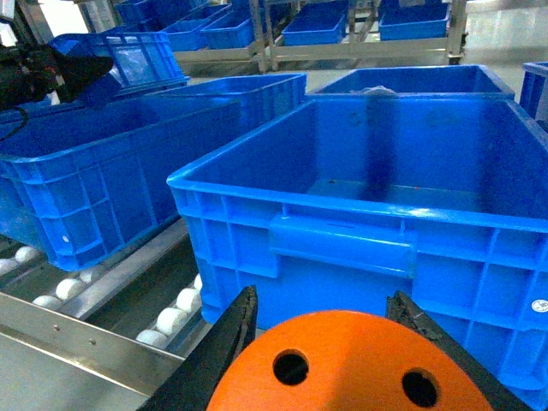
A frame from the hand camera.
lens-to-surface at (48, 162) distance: 415 mm
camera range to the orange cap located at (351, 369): 60 mm
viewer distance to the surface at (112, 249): 516 mm
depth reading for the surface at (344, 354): 62 mm
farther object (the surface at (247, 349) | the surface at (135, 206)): the surface at (135, 206)
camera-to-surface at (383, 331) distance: 71 mm
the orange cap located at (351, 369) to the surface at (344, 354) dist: 3 mm
